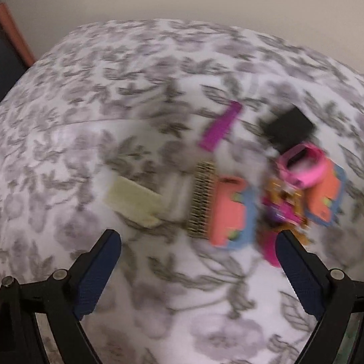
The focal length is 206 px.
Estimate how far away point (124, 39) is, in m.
0.384
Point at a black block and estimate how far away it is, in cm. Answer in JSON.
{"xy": [289, 126], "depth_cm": 21.4}
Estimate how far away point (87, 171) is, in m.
0.247
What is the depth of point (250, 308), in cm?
16.9
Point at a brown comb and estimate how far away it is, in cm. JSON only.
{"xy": [202, 198], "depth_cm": 20.3}
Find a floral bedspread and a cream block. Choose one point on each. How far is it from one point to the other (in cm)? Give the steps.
Floral bedspread: at (130, 86), depth ≈ 30.3 cm
Cream block: at (134, 201), depth ≈ 22.5 cm
Offset in the image plane ≈ 17.9 cm
Depth offset = 30.3 - 22.5 = 7.8 cm
Total distance = sqrt(offset in the image plane^2 + depth offset^2) = sqrt(17.9^2 + 7.8^2) = 19.5 cm
